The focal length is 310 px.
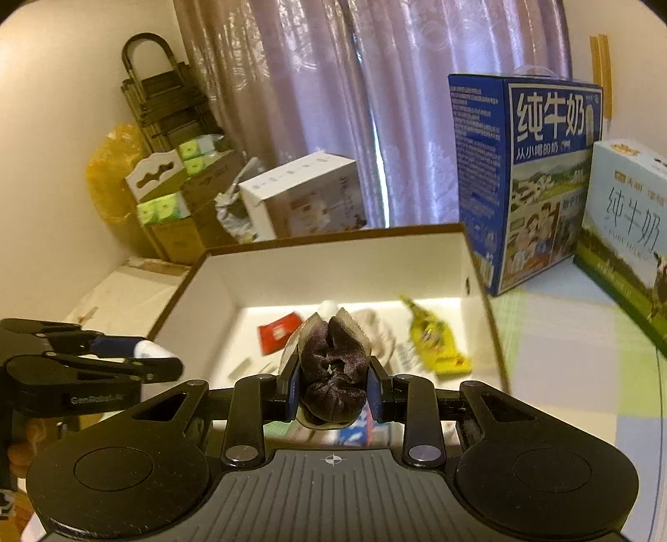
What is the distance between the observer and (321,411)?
12.1cm

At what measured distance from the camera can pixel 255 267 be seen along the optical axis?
41.3cm

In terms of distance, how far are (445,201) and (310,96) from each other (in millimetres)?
794

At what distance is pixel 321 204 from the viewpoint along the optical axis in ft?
1.67

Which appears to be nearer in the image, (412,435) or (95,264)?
(412,435)

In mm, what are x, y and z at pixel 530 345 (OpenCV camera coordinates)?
(234, 68, 314)

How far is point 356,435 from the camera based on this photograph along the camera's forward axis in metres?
0.26

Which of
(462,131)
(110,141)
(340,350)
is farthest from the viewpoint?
(110,141)

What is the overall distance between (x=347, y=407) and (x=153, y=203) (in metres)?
1.16

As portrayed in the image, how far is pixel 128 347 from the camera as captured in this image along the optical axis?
0.714 feet

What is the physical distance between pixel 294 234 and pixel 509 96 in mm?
381

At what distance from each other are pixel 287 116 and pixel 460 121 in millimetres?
1330

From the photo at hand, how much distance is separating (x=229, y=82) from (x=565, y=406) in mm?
1878

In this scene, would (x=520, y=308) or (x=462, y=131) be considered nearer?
(x=462, y=131)

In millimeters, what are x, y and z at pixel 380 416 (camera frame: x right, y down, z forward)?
(16, 42, 96)

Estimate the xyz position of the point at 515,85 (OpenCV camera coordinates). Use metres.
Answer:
(0.173, -0.193, 0.212)

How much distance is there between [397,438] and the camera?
0.820 feet

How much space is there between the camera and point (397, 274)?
383 millimetres

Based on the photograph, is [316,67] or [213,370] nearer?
[213,370]

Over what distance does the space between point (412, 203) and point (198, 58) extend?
1.51m

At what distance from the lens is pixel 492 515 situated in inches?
1.46

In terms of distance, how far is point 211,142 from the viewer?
121.5 centimetres

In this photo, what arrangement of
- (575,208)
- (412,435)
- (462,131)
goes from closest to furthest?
(412,435) < (462,131) < (575,208)
